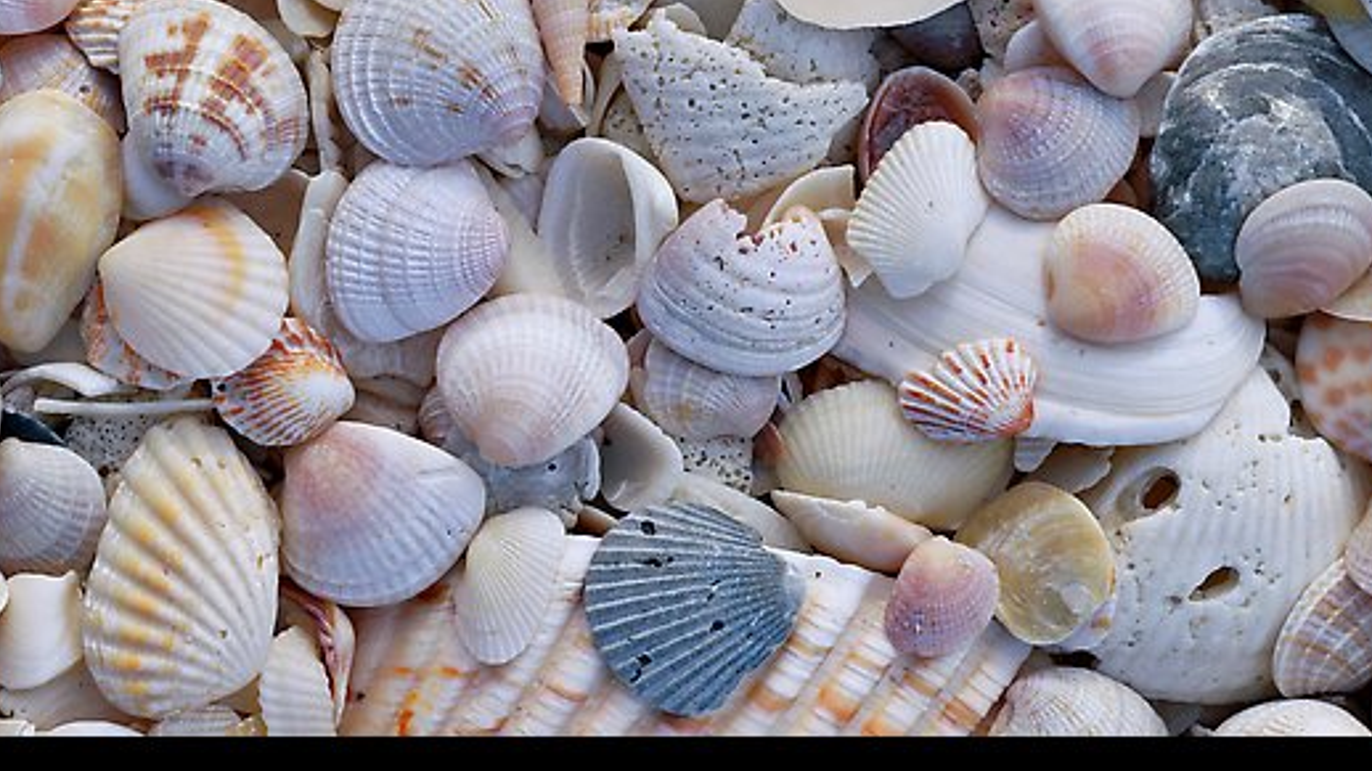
What is the true 3D distance from the gray shell at column 1270, row 131 to the cockle shell at column 186, row 584?
Answer:
About 185 mm.
What is the true 3D distance from the fan-shaped shell at column 438, row 51 to the seashell at column 1217, row 547?
Answer:
About 150 mm.
What is the true 3D distance from the spot at pixel column 650, row 292 to the spot at pixel column 1285, row 406?
Answer:
About 106 mm.
What is the true 3D distance from the spot at pixel column 215, row 353 to the spot at pixel column 1209, row 586?
Answer:
About 167 mm.
